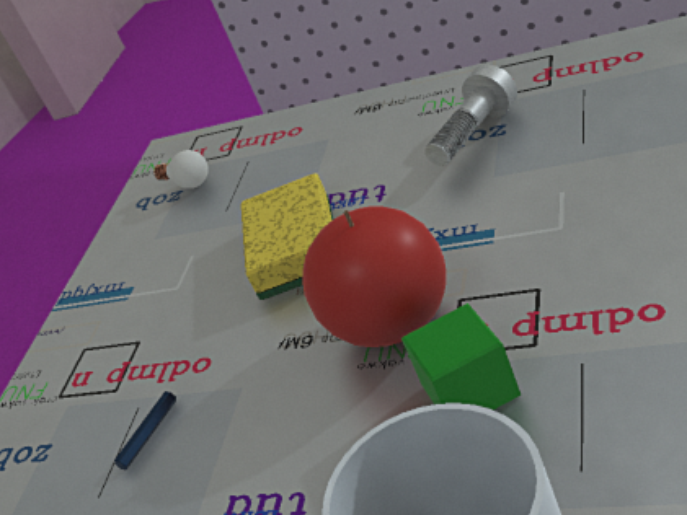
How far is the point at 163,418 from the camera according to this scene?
0.60 m

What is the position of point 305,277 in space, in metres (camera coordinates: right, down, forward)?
(-0.022, 0.012, 0.559)

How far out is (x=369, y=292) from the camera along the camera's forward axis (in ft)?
1.74

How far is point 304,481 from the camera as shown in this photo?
51.9 cm

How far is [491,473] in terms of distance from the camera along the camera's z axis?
0.44m

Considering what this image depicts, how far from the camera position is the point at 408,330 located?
0.55 meters

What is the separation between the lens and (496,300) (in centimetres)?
57.8

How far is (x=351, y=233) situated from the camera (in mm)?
545

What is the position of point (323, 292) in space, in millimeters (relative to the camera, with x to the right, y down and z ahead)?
(-11, 19, 543)

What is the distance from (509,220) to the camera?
633 millimetres

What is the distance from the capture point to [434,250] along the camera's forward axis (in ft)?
1.81
